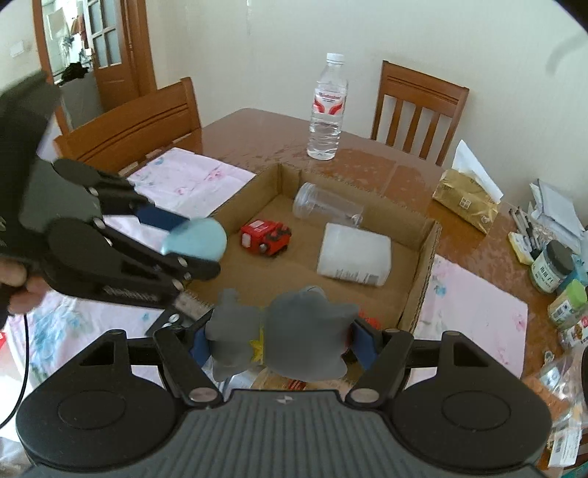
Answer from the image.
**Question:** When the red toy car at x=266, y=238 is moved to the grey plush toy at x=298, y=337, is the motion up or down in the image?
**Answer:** down

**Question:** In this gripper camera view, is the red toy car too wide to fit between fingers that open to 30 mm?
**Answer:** yes

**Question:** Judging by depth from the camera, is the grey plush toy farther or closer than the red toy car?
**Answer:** closer

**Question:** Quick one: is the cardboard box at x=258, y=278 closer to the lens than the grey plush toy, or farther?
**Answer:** farther

